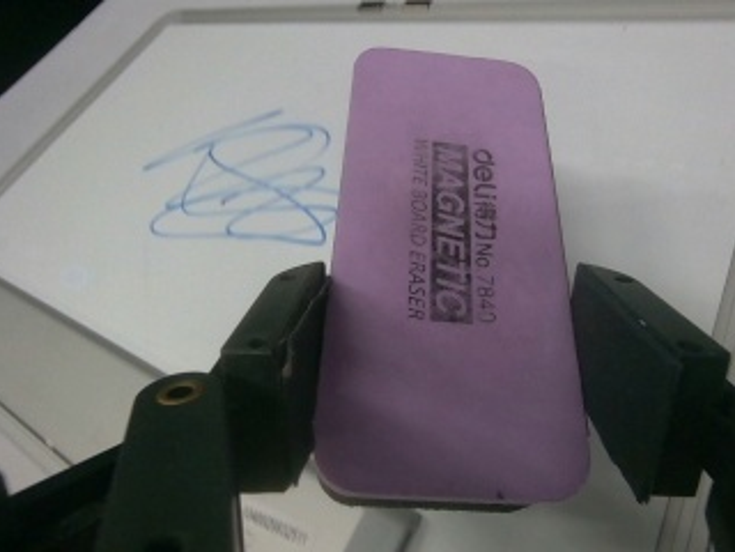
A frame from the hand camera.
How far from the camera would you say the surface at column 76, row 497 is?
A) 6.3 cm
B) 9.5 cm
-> A)
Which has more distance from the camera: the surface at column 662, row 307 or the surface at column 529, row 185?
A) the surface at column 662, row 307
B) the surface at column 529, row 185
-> B)
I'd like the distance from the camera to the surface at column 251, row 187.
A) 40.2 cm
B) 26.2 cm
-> B)
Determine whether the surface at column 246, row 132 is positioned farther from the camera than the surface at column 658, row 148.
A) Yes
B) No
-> A)
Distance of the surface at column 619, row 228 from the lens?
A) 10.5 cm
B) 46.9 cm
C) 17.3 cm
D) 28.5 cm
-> C)
